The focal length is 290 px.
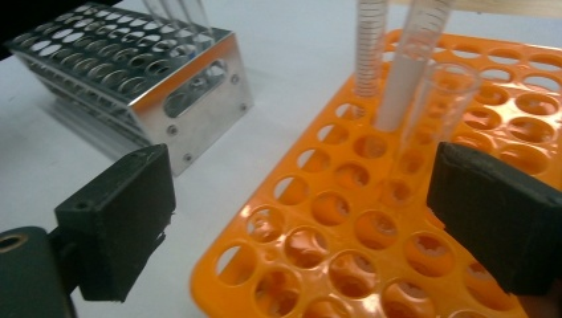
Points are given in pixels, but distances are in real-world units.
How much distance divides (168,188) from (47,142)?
0.966ft

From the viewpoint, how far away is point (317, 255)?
12.5cm

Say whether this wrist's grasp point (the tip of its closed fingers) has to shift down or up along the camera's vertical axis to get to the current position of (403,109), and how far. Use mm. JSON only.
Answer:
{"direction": "up", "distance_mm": 33}

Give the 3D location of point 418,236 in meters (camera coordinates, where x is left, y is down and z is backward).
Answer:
(-0.059, 0.033, -0.123)

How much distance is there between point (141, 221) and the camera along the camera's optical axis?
73mm

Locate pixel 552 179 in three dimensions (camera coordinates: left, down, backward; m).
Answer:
(-0.121, 0.009, -0.128)

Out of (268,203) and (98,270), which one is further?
(268,203)

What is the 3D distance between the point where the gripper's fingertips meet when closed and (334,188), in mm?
37

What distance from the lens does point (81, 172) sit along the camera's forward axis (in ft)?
0.837

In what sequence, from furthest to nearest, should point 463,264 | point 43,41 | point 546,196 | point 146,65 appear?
point 43,41 > point 146,65 > point 463,264 > point 546,196

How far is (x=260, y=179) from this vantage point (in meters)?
0.219

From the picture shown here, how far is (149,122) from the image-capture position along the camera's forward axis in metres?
0.196

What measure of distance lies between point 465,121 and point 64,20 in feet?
1.280

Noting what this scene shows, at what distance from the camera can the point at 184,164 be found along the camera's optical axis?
0.236m

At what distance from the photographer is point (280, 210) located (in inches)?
5.53

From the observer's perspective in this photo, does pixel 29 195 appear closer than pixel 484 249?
No

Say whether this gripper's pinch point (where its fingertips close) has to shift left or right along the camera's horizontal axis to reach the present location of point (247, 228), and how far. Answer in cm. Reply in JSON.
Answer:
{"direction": "left", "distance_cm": 2.5}

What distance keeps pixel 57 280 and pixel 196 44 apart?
20.3 cm

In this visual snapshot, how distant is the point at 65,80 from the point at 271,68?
198mm

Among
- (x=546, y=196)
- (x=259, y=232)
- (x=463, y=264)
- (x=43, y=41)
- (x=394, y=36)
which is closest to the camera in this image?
(x=546, y=196)

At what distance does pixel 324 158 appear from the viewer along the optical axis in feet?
0.527

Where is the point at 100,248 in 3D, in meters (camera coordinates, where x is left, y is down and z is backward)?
(0.038, 0.019, -0.061)

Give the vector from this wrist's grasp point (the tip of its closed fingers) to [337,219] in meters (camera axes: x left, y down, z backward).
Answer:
(-0.018, 0.022, -0.023)

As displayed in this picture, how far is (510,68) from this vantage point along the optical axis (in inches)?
7.16

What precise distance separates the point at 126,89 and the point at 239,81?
0.091 metres

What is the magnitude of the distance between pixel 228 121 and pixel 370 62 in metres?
0.135

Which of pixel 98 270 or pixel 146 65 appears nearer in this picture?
pixel 98 270
